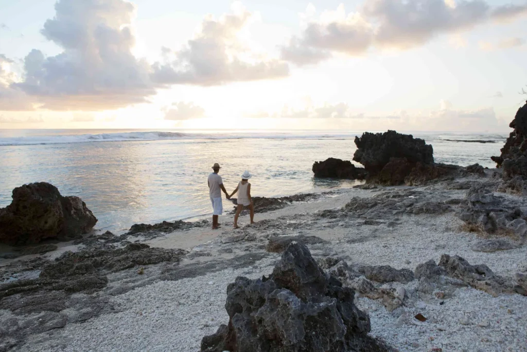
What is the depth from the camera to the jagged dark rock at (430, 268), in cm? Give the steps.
Edges: (414, 271), (443, 271)
Physical size across the view ≈ 34.5 cm
Apparent size = 443 − 414 = 29 px
Focal length ≈ 370 px
Depth = focal length × physical size / apparent size = 370 × 34.5 / 29 = 440.2 cm
